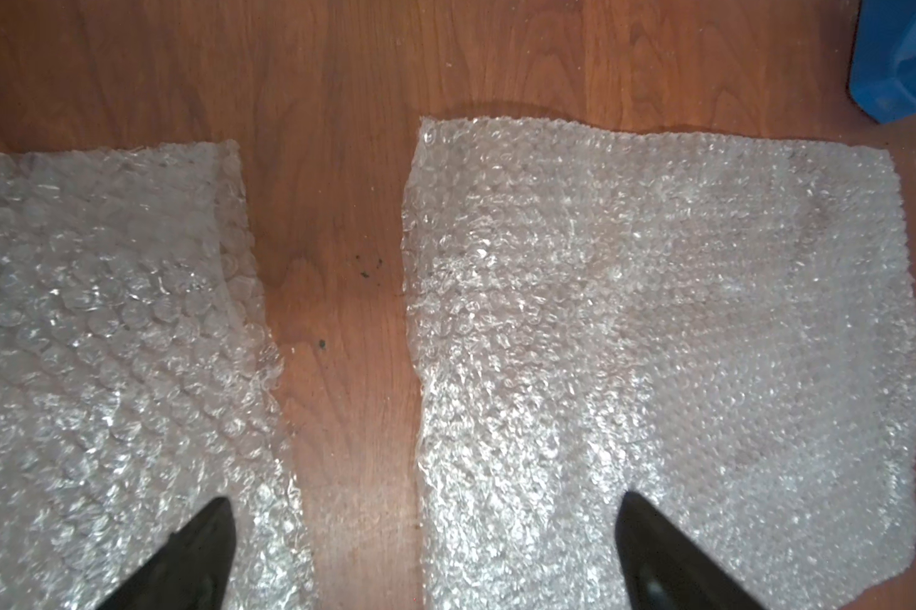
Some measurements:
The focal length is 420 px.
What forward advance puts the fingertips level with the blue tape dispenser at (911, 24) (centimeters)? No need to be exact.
26cm.
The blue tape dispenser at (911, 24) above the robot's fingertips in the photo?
Yes.
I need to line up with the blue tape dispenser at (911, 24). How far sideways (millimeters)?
My estimate is 319mm right.
